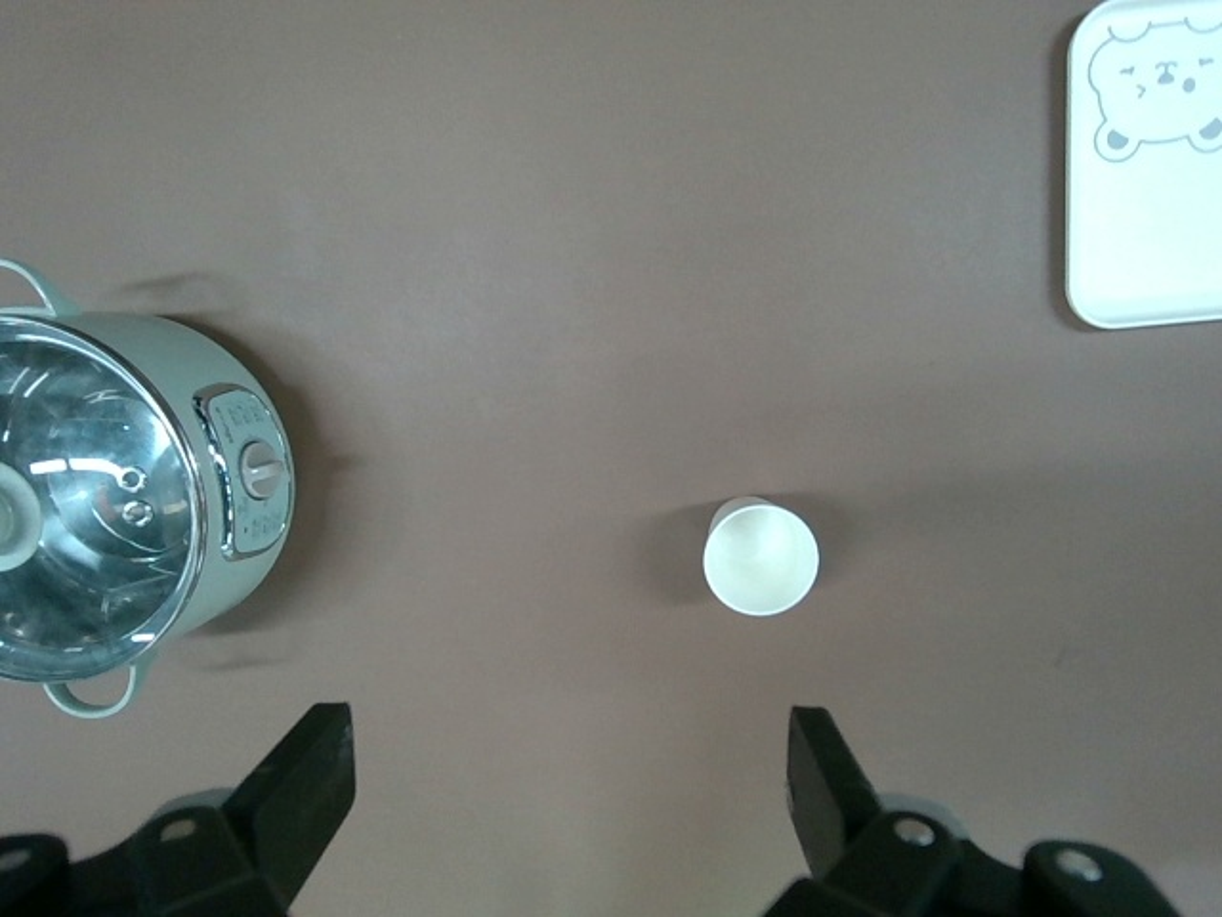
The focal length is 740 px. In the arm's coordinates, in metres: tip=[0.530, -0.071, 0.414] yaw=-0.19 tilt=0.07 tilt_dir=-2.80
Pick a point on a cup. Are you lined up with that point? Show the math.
Cup: pixel (760, 553)
Where the gripper would land: (639, 478)
Error right in the image ≈ 0.084 m
Error up in the image ≈ -0.039 m
Image right, in the arm's axes = (cos(yaw), sin(yaw)) = (cos(-0.19), sin(-0.19)) = (0.982, -0.189)
Image up, in the arm's axes = (-sin(yaw), cos(yaw)) = (0.189, 0.982)
Move = error right × image right + error up × image up = 0.084 × (0.982, -0.189) + (-0.039) × (0.189, 0.982) = (0.075, -0.054) m
Goal = tip + move = (0.530, -0.071) + (0.075, -0.054) = (0.605, -0.125) m
Distance to move = √(0.075² + (-0.054)²) = 0.092 m
Lined up (within 0.02 m)? 0.092 ≥ 0.02, so no
